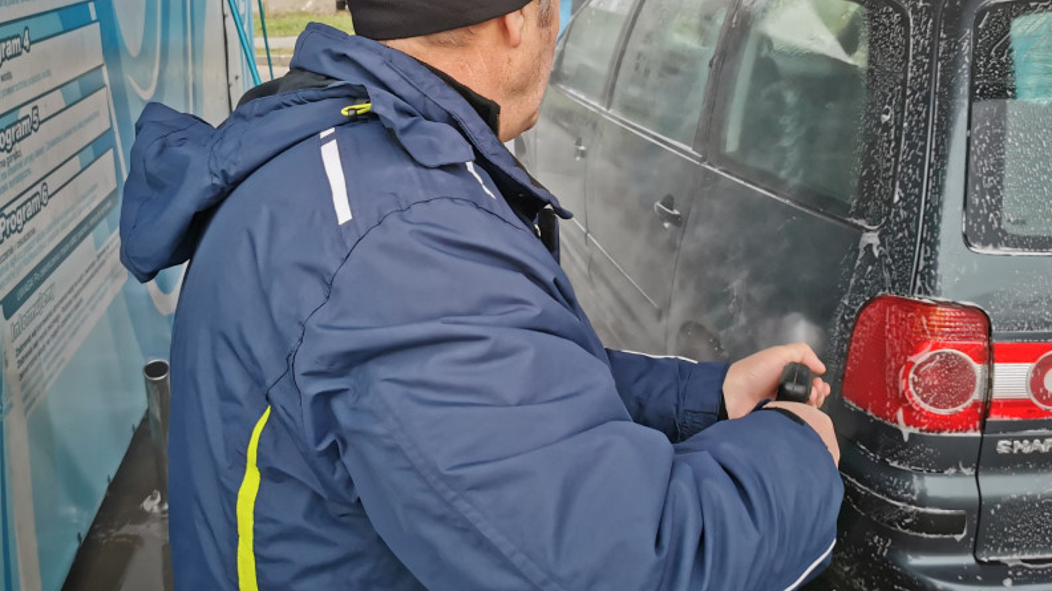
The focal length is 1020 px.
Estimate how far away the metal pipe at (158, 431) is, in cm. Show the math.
Endpoints: (154, 359), (167, 502)
Physical size ≈ 37.8 cm
Size in pixels = √((167 − 154)² + (502 − 359)²) = 144 px
Depth = focal length × physical size / size in pixels = 1020 × 37.8 / 144 = 267.8 cm
